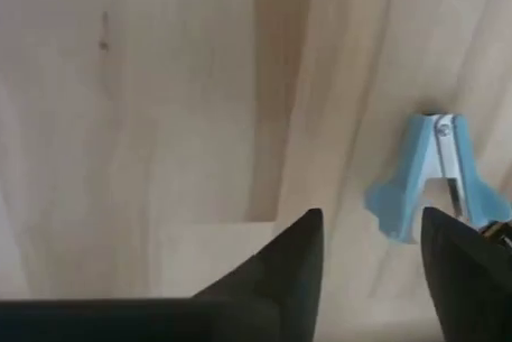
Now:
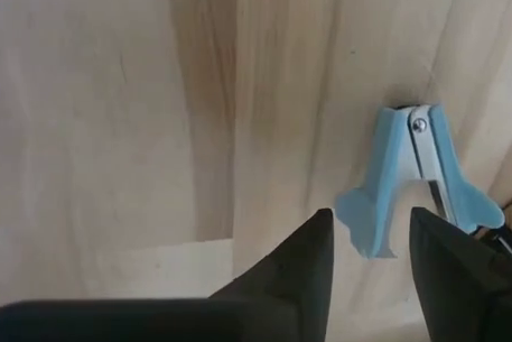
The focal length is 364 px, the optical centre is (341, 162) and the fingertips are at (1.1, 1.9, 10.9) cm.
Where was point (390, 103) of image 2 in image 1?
[420, 111]
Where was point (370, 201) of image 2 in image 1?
[400, 191]
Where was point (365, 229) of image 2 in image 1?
[393, 218]
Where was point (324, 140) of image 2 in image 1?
[361, 138]
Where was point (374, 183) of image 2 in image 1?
[404, 176]
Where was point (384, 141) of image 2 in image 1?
[415, 142]
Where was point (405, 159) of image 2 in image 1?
[430, 158]
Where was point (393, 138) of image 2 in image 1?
[423, 139]
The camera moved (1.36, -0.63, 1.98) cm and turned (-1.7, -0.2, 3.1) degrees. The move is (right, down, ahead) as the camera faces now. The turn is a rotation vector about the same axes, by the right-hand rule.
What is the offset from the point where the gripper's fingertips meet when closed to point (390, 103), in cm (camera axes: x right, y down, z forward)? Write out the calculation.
Same point in image 1: (420, 111)
Lens distortion: small
Without the rotation = (420, 111) rotated by (1.7, 0.2, -3.1) degrees = (419, 96)
Parallax in x = 419 − 390 = 29 px
Pixels from centre = 419 − 341 = 78 px
Depth = (focal length × move right − pixels from centre × move ahead) / parallax = (364 × 1.36 − 78 × 1.98) / 29 = (495.04 − 154.44) / 29 = 340.6 / 29 = 11.7 cm
Right of the camera = (x − centre x) × depth / focal length = (390 − 341) × 11.7 / 364 = 1.6 cm
Down from the camera = (y − centre y) × depth / focal length = (103 − 162) × 11.7 / 364 = -1.9 cm
From the fingertips = (right, down, depth) − fingertips = (1.6, -1.9, 11.7) − (1.1, 1.9, 10.9) = (0.5, -3.8, 0.8) cm
Would closing now pinch that exact spot? no
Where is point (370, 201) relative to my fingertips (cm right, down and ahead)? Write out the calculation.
Same point in image 1: (400, 191)
Lens distortion: small
Without the rotation = (400, 191) rotated by (1.7, 0.2, -3.1) degrees = (402, 177)
Parallax in x = 402 − 370 = 32 px
Pixels from centre = 402 − 341 = 61 px
Depth = (focal length × move right − pixels from centre × move ahead) / parallax = (364 × 1.36 − 61 × 1.98) / 32 = (495.04 − 120.78) / 32 = 374.26 / 32 = 11.7 cm
Right of the camera = (x − centre x) × depth / focal length = (370 − 341) × 11.7 / 364 = 0.9 cm
Down from the camera = (y − centre y) × depth / focal length = (201 − 162) × 11.7 / 364 = 1.3 cm
From the fingertips = (right, down, depth) − fingertips = (0.9, 1.3, 11.7) − (1.1, 1.9, 10.9) = (-0.2, -0.6, 0.8) cm
Would closing now pinch that exact spot? maybe
